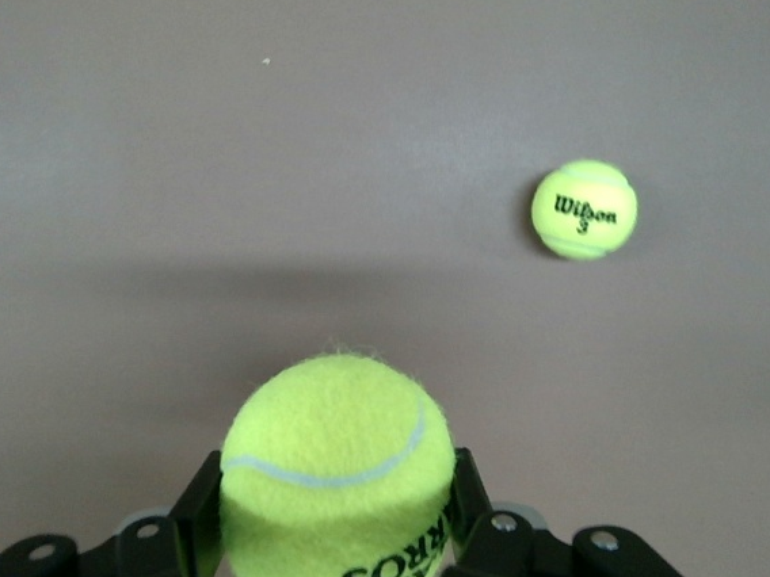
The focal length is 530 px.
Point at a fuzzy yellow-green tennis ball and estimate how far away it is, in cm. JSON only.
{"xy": [339, 454], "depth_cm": 12.0}
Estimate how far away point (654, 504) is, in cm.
42.3
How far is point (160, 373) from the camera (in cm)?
42.3
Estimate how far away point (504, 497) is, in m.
0.43
